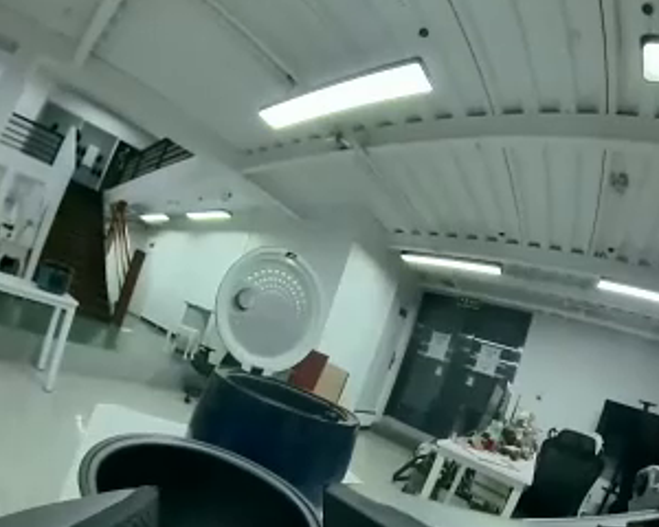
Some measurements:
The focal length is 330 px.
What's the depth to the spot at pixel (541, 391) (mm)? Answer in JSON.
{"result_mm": 4170}
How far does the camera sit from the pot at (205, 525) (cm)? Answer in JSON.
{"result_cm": 28}
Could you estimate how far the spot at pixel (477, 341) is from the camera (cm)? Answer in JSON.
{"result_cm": 476}
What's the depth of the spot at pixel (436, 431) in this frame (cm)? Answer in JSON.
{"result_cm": 452}
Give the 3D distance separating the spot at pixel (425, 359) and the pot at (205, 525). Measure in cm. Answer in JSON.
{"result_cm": 509}
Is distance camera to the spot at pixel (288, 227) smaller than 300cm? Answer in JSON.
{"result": false}
